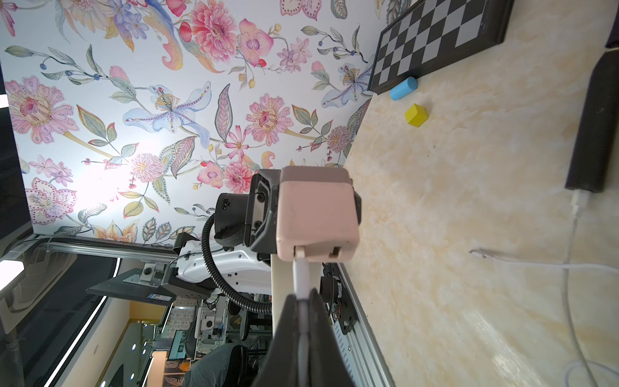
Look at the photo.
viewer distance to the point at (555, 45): 27 cm.
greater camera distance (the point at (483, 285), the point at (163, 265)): The point at (163, 265).
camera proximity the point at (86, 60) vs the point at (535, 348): The point at (535, 348).
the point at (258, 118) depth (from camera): 70 cm.
